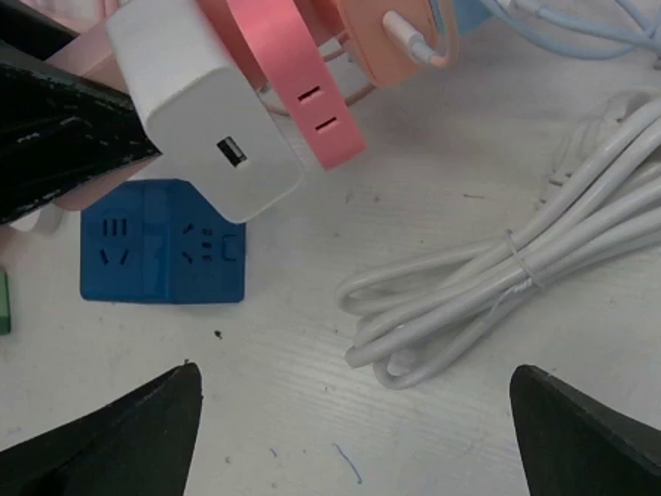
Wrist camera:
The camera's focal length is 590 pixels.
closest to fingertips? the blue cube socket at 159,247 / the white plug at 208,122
the white plug
